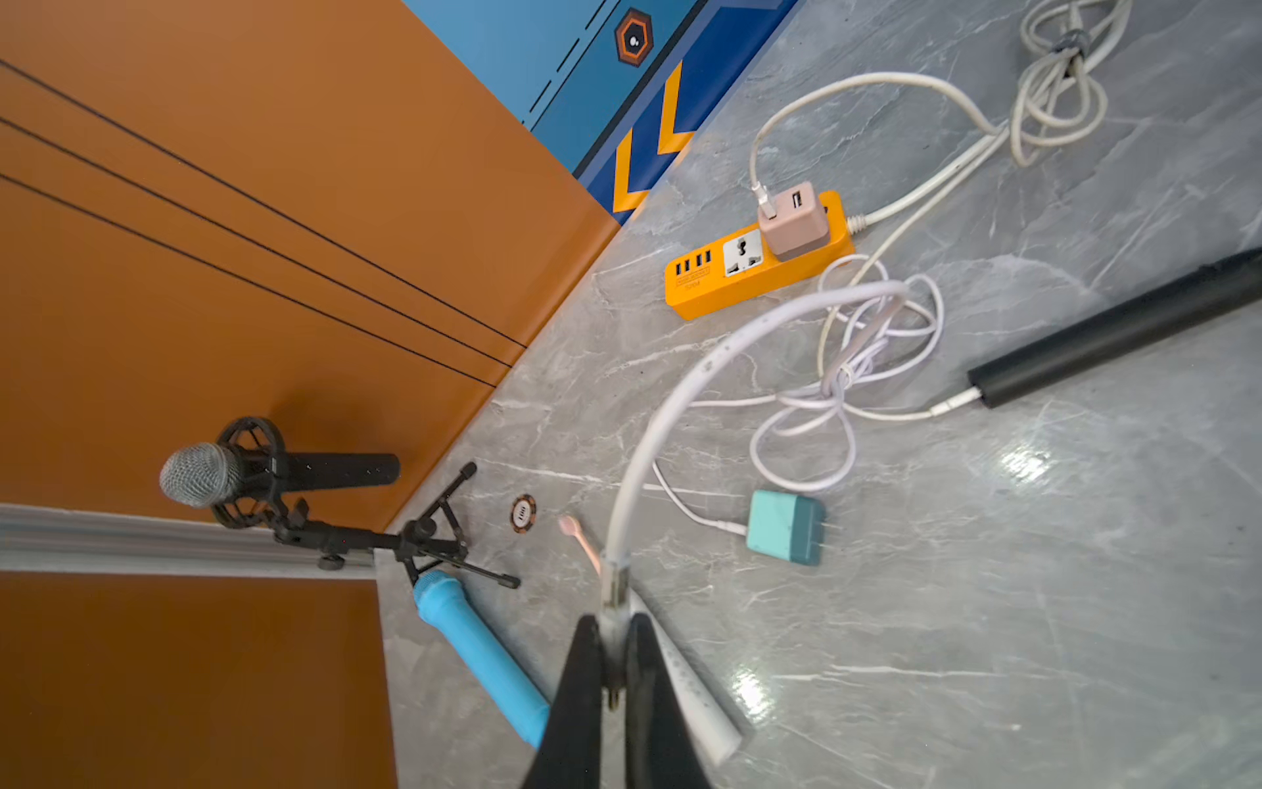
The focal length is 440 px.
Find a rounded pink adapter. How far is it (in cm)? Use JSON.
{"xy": [795, 221], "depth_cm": 31.4}
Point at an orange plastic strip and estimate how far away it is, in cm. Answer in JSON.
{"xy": [689, 301], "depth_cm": 40.9}
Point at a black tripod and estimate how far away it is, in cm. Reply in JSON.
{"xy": [423, 540], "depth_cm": 47.0}
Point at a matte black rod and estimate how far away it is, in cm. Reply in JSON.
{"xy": [1119, 319], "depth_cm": 23.5}
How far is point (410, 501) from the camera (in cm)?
66.4
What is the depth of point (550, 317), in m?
0.606
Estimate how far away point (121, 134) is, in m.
0.329
